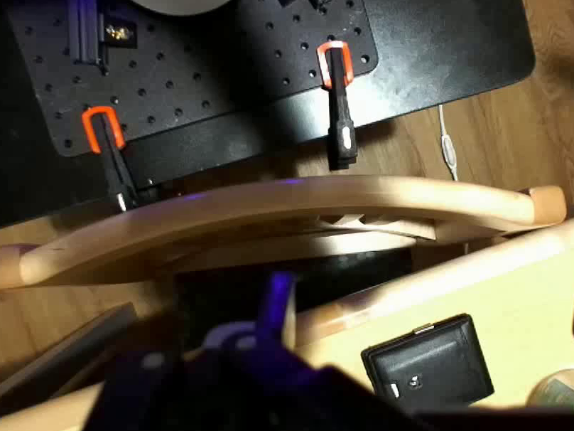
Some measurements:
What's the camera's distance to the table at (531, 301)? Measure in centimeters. 51.7 cm
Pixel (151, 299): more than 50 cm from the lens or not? yes
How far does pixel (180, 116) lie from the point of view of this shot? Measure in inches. 19.9 in
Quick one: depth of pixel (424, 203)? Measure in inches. 15.9 in
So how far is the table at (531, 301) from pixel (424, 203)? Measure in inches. 8.2 in
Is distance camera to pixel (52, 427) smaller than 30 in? yes
